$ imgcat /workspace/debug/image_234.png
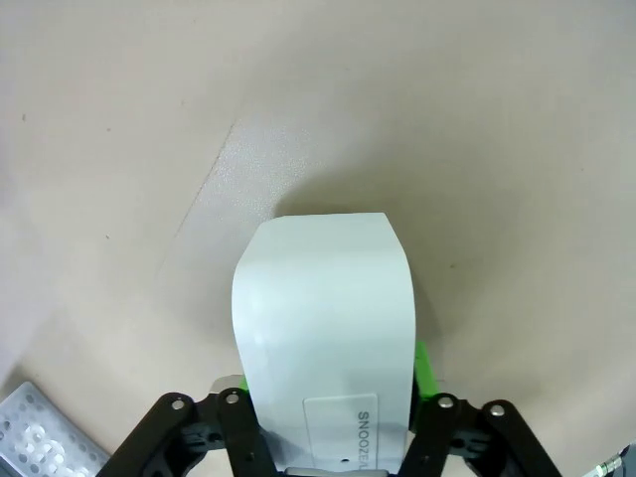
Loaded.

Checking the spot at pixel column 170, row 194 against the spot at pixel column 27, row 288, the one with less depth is the spot at pixel column 170, row 194.
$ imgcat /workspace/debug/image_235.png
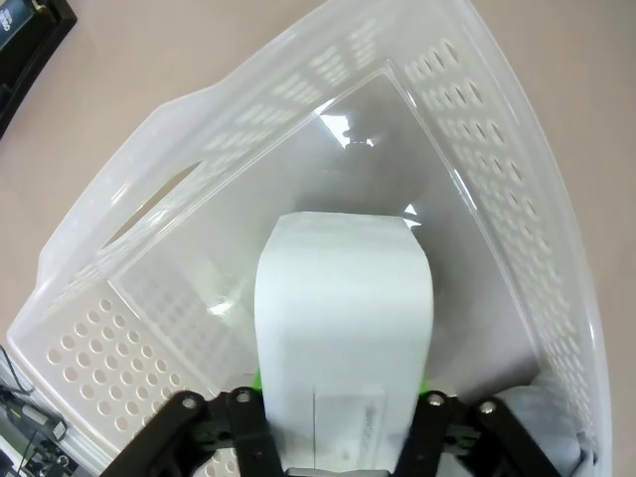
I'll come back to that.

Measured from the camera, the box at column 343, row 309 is 0.082 m away.
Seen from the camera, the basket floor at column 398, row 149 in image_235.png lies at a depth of 0.147 m.
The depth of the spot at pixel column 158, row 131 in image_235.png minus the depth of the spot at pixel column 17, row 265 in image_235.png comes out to -0.116 m.
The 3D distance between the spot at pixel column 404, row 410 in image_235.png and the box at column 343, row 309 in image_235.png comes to 0.037 m.
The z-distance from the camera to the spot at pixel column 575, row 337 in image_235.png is 0.112 m.
